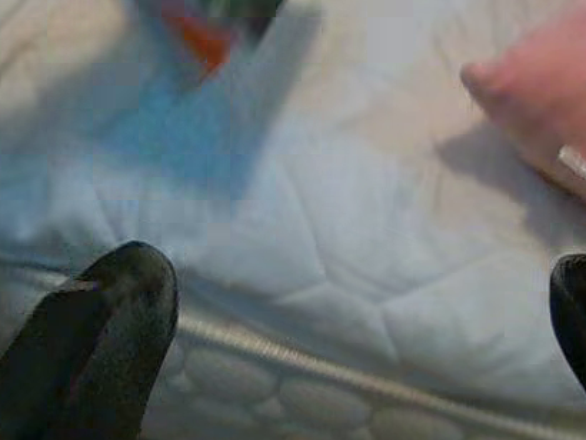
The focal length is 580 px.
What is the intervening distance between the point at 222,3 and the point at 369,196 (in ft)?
0.478

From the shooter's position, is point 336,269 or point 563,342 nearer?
point 563,342

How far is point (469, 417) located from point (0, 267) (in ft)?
1.059

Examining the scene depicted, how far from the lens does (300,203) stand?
366 mm

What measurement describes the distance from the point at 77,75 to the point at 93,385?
35.4 cm

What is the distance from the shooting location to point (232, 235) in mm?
360

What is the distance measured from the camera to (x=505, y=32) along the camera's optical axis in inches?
19.88

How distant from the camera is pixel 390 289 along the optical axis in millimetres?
356

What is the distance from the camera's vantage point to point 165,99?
0.388 meters

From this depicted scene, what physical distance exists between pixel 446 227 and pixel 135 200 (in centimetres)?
19.6

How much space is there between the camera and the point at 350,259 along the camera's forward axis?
0.359m

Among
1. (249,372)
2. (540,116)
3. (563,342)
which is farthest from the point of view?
(249,372)

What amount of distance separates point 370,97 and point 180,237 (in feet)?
0.562

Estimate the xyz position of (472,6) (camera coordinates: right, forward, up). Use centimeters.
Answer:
(16.5, 52.6, 19.6)

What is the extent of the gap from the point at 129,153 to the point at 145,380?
298mm

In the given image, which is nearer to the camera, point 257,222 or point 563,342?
point 563,342

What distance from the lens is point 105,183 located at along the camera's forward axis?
0.362m

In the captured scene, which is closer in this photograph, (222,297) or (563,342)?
(563,342)

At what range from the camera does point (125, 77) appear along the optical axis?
38.9 cm

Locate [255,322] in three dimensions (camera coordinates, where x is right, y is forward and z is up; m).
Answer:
(-0.025, 0.380, -0.067)

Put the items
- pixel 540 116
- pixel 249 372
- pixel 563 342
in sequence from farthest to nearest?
pixel 249 372 > pixel 540 116 > pixel 563 342

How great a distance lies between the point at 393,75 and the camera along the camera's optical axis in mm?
442

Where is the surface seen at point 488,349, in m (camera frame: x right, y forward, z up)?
(0.119, 0.350, -0.079)
